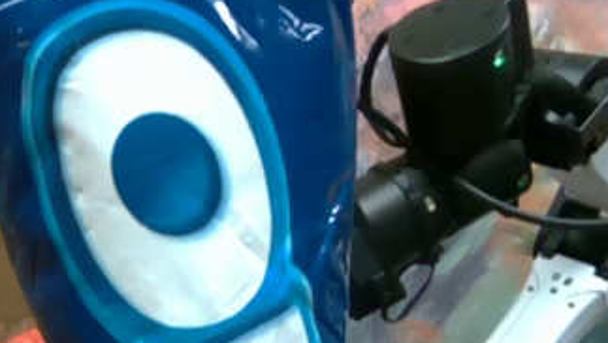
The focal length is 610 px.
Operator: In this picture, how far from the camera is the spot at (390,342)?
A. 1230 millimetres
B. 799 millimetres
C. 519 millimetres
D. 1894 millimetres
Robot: A. 1230 millimetres
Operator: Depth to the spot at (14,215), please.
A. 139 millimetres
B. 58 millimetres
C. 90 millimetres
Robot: B. 58 millimetres
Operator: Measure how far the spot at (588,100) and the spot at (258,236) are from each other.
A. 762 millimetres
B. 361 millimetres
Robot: B. 361 millimetres
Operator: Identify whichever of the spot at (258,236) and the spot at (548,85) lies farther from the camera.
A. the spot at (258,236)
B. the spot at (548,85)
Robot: B. the spot at (548,85)
